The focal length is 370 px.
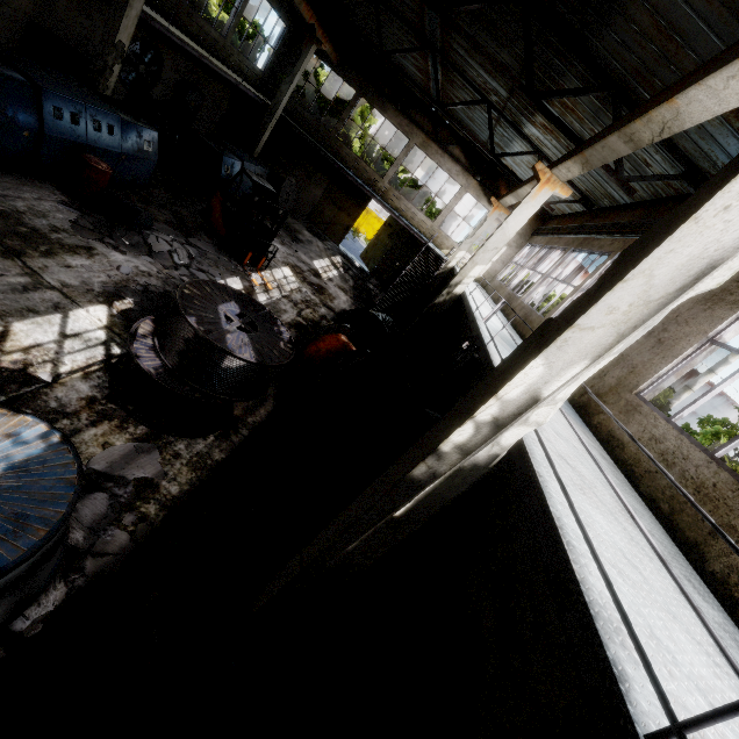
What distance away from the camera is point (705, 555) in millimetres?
3825

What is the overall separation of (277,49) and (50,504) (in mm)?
26374

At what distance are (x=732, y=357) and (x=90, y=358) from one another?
319 ft

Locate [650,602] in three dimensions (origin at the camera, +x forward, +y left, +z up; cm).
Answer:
(236, -178, -148)

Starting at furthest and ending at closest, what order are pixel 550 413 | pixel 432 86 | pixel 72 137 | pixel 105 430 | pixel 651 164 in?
1. pixel 432 86
2. pixel 651 164
3. pixel 72 137
4. pixel 105 430
5. pixel 550 413

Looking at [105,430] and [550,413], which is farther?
[105,430]

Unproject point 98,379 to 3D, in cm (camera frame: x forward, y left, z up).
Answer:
(581, 423, -15)

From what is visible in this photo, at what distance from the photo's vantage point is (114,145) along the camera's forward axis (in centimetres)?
987

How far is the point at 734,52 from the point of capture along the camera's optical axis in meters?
3.78

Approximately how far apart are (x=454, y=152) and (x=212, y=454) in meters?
22.3

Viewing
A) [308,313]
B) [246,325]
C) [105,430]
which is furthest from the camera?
[308,313]

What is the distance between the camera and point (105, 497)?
4645mm

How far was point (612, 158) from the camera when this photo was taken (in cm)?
691

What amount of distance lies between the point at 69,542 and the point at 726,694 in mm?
5502

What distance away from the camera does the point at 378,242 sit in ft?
84.7

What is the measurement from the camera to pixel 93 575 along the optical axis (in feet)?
13.2

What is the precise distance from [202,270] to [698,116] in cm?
1061

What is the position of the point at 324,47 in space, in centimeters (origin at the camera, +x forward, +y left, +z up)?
(1853, 221, 1608)

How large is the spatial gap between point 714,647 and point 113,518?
19.1ft

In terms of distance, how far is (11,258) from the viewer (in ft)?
21.1

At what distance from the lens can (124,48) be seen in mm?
11122

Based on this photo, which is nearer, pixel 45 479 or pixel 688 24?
pixel 45 479
